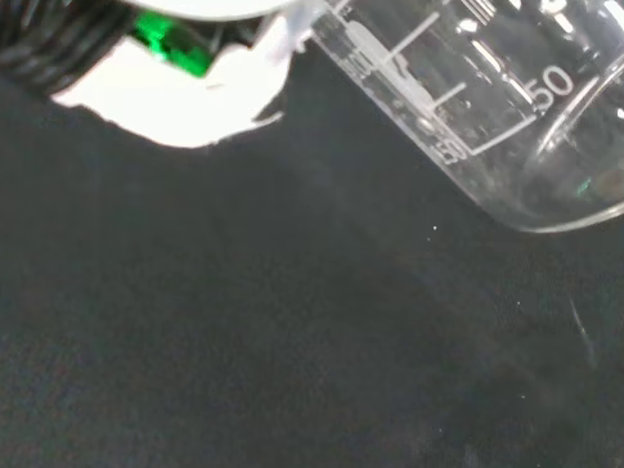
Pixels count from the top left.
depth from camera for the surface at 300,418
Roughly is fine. 26 cm
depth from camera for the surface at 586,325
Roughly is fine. 29 cm
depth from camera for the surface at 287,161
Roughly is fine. 27 cm
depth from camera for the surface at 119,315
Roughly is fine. 26 cm
